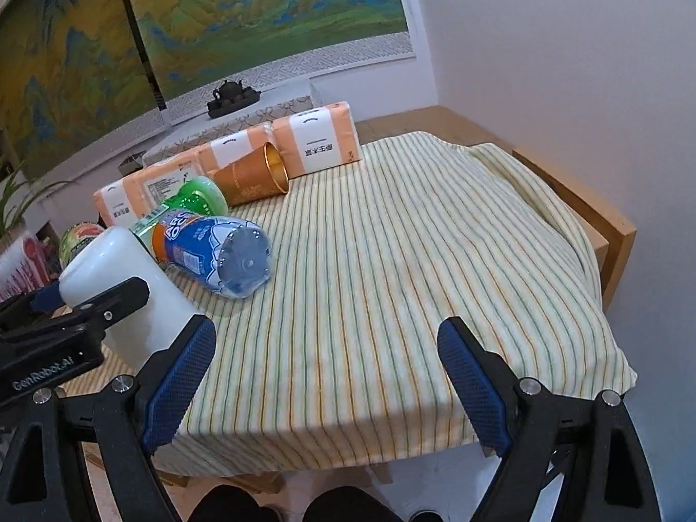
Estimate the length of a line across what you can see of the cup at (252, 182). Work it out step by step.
Real size ≈ 5.9 cm
Endpoints: (240, 158), (261, 198)
Size in pixels = √((261 - 240)² + (198 - 158)²) = 45 px
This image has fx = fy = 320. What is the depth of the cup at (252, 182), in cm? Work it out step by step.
Depth = focal length · real size / size in pixels = 320 · 5.9 / 45 = 42.0 cm
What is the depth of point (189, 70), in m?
1.51
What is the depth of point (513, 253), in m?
0.21
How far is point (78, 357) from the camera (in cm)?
9.8
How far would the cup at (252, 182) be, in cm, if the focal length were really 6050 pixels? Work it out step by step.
Depth = focal length · real size / size in pixels = 6050 · 5.9 / 45 = 793.2 cm
